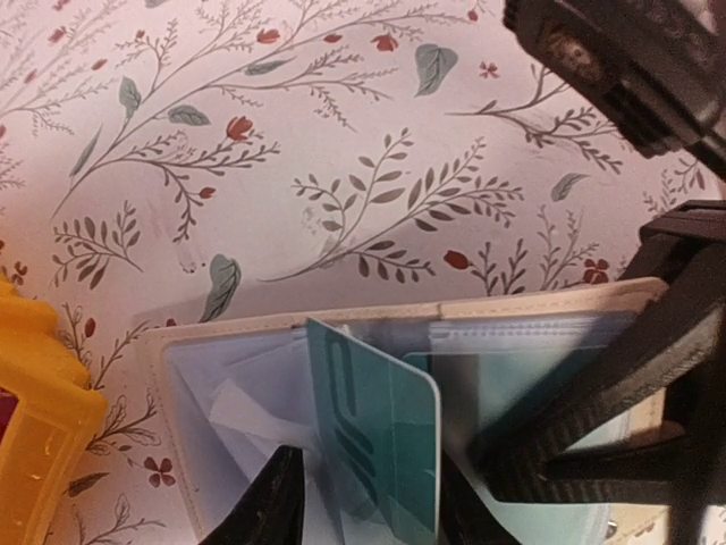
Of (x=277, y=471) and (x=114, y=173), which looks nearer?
(x=277, y=471)

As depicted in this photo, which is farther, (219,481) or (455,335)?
(219,481)

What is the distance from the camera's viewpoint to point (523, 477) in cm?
8.0

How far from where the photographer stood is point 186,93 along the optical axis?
0.498ft

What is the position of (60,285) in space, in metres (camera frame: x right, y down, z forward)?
(-0.131, 0.008, 0.135)

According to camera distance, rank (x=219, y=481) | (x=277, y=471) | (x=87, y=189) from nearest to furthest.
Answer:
1. (x=277, y=471)
2. (x=219, y=481)
3. (x=87, y=189)

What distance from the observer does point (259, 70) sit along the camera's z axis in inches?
6.07

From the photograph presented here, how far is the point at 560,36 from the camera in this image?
0.222 feet

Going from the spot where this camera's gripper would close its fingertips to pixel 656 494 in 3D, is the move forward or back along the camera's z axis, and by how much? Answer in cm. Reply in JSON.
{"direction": "back", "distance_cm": 3.0}

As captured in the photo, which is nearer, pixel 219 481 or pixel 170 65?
pixel 219 481

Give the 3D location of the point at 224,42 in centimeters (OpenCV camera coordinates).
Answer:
(-6.5, -10.8, 15.8)

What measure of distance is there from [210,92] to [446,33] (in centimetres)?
11.4

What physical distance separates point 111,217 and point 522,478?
0.174 m

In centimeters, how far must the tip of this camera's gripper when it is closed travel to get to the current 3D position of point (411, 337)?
3.7

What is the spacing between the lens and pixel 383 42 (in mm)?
158

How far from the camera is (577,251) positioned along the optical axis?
0.463 ft

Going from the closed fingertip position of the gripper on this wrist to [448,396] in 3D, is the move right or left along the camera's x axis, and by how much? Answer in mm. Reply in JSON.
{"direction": "right", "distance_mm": 21}

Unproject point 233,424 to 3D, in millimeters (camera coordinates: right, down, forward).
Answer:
(-45, 56, 125)

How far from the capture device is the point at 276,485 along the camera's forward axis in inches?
2.85

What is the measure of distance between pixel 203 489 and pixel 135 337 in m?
0.064

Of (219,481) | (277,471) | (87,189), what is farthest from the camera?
(87,189)

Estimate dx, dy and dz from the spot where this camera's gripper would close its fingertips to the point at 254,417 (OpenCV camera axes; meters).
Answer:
(-0.037, 0.000, 0.031)

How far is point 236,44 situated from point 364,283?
128 mm

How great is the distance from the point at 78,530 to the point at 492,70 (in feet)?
0.937

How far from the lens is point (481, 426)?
0.088 meters

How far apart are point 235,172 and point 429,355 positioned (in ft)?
0.341

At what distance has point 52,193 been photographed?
0.468 ft
